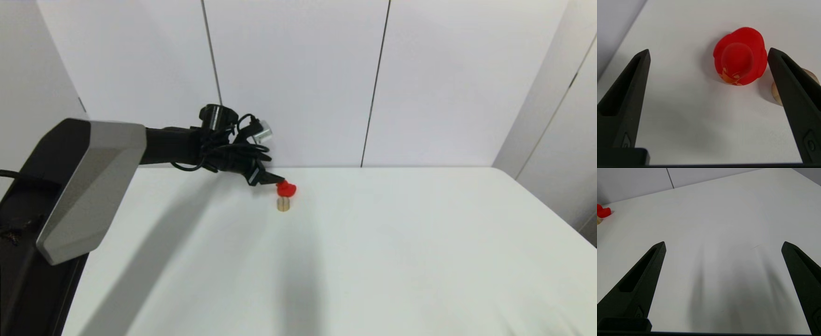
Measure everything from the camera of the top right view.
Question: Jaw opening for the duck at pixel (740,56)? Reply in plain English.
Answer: Roughly 4.9cm.

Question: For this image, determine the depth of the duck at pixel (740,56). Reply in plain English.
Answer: 15.3cm, roughly.

